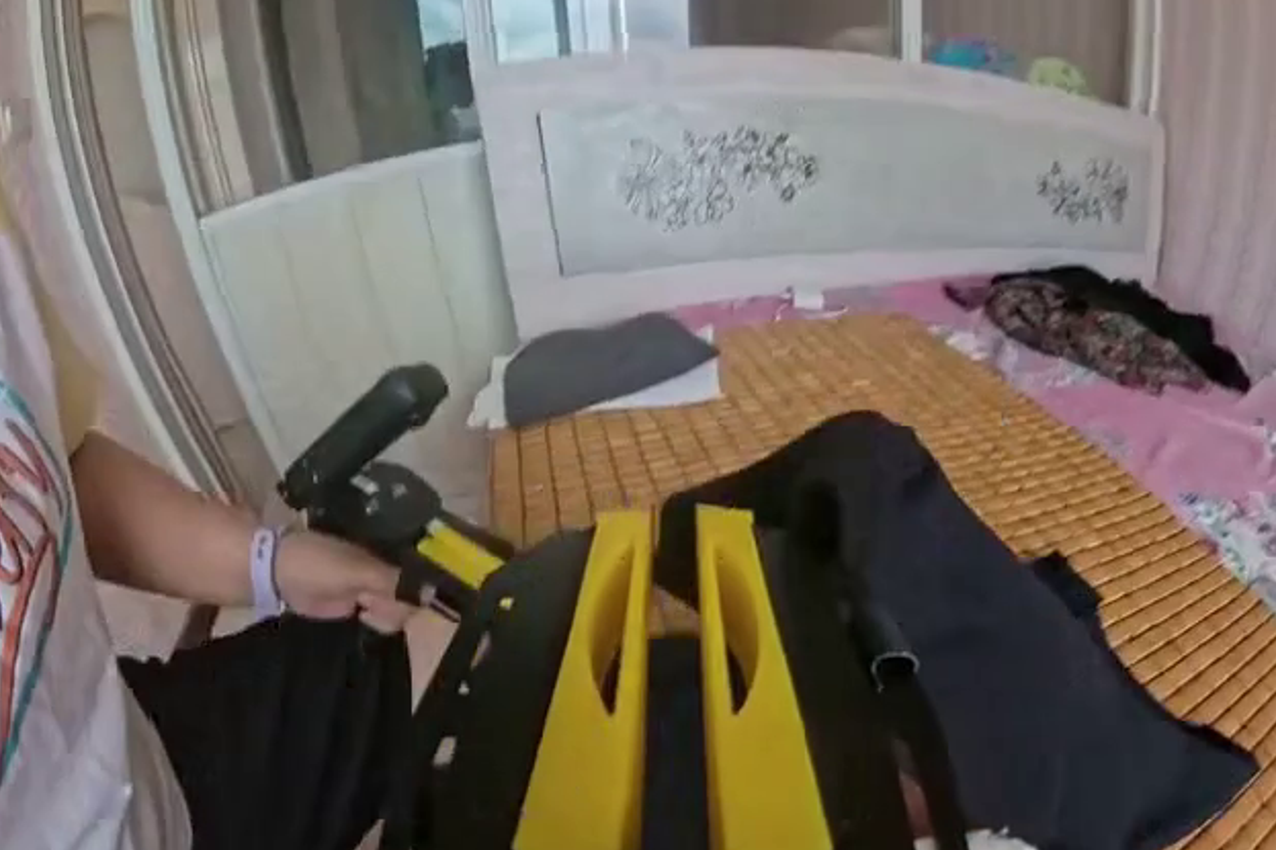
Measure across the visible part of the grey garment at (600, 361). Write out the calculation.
Real span ≈ 33.3 cm
Opposite edges: (504, 390), (692, 334)
Span in the image = √((692 - 504)² + (390 - 334)²) = 196 px
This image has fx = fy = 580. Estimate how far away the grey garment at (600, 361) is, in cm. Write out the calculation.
Depth = focal length × real span / span in the image = 580 × 33.3 / 196 = 98.5 cm
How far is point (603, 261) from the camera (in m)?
1.140
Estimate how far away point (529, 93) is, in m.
0.935
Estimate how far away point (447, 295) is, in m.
1.239
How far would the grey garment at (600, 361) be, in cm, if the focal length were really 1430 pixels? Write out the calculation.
Depth = focal length × real span / span in the image = 1430 × 33.3 / 196 = 243.0 cm
